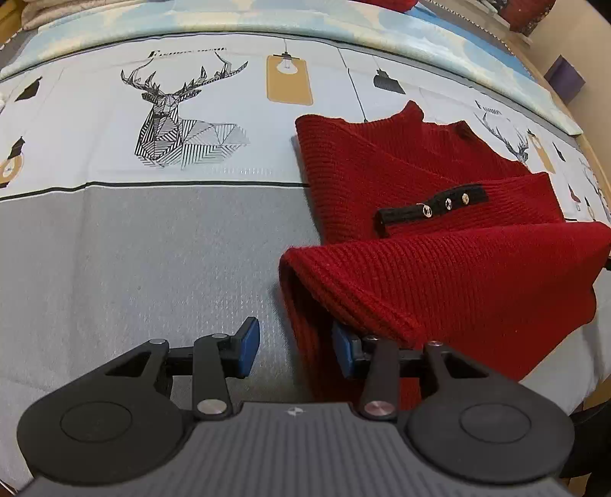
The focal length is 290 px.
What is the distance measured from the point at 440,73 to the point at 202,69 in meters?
0.463

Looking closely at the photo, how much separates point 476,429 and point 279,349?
0.177 metres

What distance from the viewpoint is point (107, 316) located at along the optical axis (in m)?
0.189

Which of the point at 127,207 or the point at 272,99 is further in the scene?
the point at 272,99

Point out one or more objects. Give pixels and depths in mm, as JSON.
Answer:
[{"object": "bed sheet", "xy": [153, 249], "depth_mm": 217}]

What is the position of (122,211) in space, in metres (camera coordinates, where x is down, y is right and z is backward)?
(-0.041, -0.160, -0.222)

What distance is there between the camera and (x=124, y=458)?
0.124 feet

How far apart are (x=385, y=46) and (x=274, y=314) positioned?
0.526m

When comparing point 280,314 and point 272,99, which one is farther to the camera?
point 272,99

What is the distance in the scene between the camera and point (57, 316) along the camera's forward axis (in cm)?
17.6

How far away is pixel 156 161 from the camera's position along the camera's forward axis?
0.809ft

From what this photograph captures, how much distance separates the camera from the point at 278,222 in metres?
0.249

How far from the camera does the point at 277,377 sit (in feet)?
0.665

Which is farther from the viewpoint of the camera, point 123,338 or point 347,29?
point 347,29

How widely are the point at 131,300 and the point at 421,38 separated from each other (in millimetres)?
771

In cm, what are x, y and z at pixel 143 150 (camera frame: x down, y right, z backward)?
(-10.8, -16.0, -24.8)

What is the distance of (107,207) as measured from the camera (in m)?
0.220

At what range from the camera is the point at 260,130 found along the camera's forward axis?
0.284 meters
